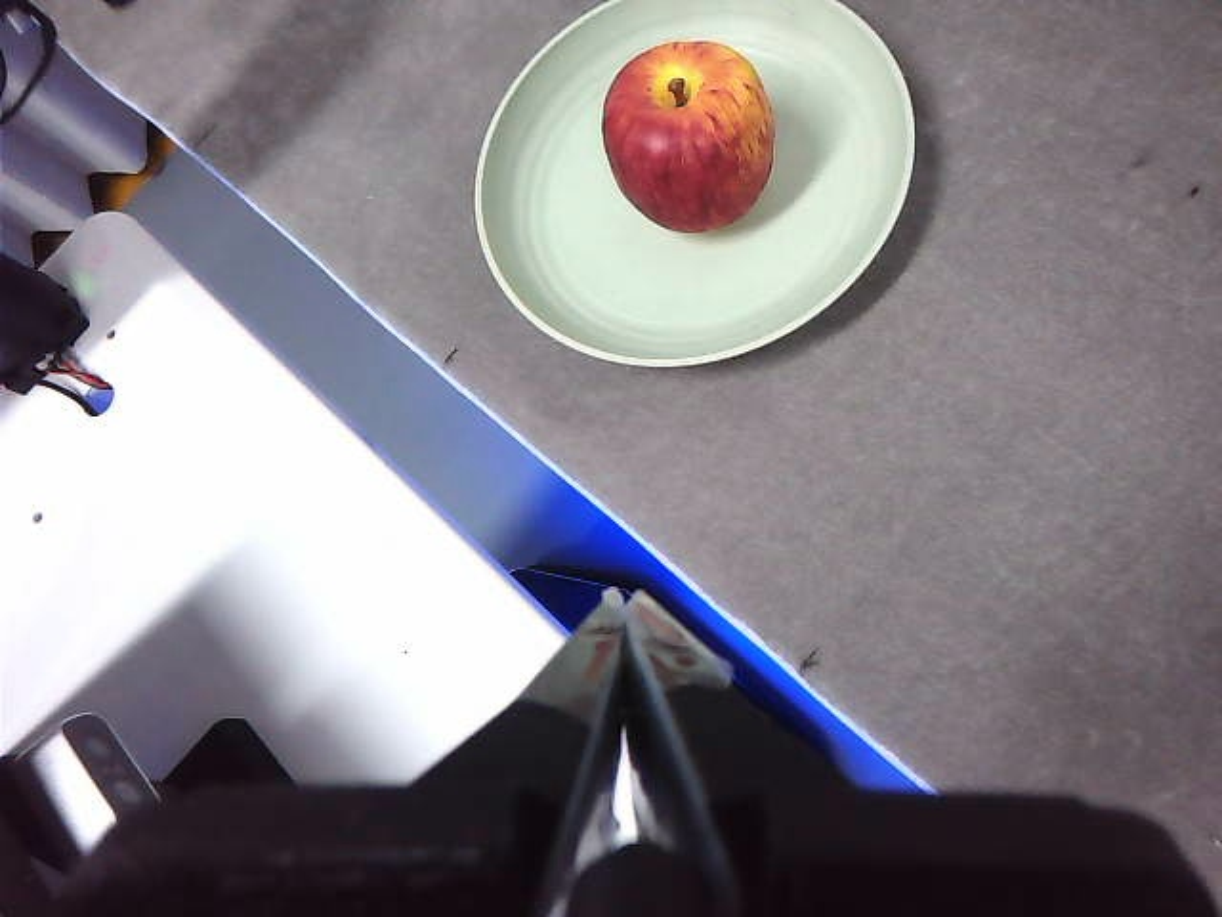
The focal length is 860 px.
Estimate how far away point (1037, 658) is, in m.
0.322
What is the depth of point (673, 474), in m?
0.376
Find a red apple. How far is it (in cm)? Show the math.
Pixel: (690, 134)
Edge pixels: (604, 137), (774, 137)
Apparent size = 774 - 604 = 170 px
Actual size ≈ 7.0 cm
Distance from the camera = focal length · actual size / apparent size = 860 · 7.0 / 170 = 35.4 cm
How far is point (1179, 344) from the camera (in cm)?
33.8
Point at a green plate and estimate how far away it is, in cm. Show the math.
Pixel: (621, 287)
Edge pixels: (476, 182), (907, 182)
Apparent size = 907 - 476 = 431 px
Actual size ≈ 20.0 cm
Distance from the camera = focal length · actual size / apparent size = 860 · 20.0 / 431 = 39.9 cm
